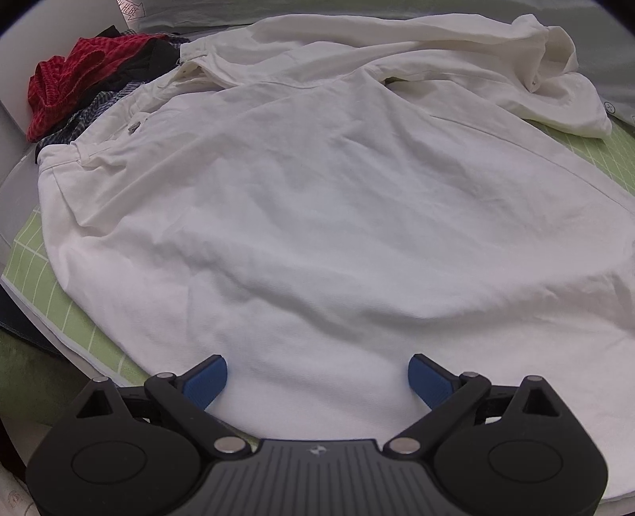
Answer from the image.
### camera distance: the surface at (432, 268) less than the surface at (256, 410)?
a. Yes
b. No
b

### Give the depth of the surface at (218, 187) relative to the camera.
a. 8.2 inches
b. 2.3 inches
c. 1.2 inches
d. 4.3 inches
a

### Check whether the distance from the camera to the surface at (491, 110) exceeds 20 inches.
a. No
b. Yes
a

